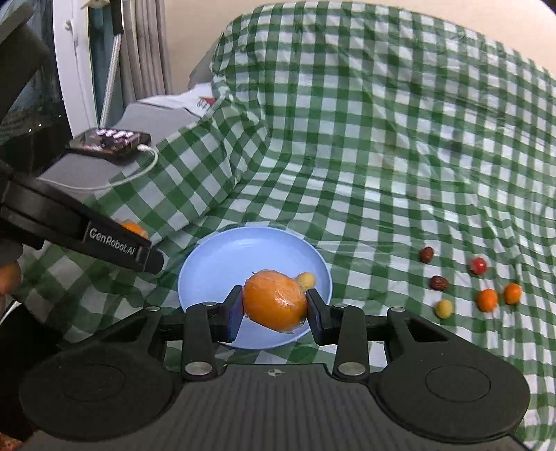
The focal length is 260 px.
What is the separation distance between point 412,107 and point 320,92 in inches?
8.93

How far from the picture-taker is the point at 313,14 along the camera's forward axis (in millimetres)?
475

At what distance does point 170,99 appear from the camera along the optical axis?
46.8cm

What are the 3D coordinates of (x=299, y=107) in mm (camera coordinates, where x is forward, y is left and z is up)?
(573, -55, 300)

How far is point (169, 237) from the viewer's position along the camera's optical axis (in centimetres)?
38.0

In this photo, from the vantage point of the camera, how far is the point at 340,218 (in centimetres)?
46.5

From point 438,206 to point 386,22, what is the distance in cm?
45.9

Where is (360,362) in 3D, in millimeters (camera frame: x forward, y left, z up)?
(60, -22, -34)

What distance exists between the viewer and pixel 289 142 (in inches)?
23.99

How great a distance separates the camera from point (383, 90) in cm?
51.0

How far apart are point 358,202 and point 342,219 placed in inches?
2.71

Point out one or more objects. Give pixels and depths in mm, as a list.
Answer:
- plate (226,256): 379 mm

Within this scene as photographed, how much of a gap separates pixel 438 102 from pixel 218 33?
764mm

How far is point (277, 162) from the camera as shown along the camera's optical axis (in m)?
0.607

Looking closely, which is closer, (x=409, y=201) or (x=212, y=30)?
(x=409, y=201)

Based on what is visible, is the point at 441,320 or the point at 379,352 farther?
the point at 441,320

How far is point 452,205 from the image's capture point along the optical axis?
0.485 meters

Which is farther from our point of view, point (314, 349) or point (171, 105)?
point (171, 105)
